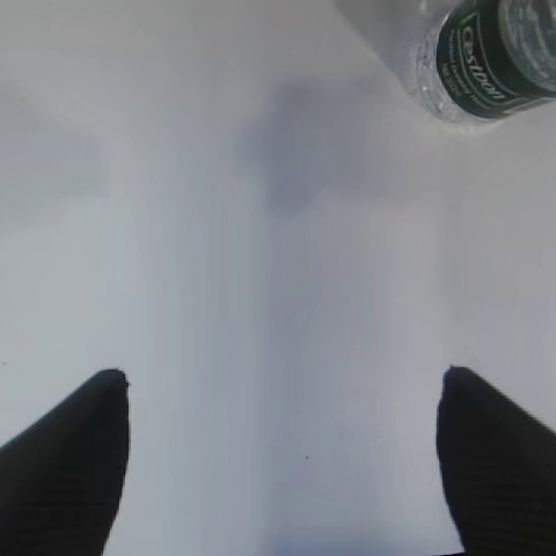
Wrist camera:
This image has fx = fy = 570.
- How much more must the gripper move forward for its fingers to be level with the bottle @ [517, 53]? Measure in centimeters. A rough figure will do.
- About 13 cm
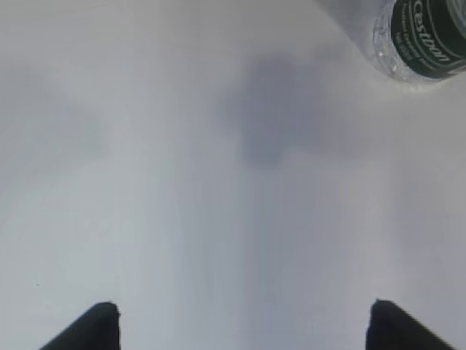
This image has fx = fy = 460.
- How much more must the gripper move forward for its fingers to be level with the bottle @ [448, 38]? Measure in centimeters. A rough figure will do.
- About 13 cm
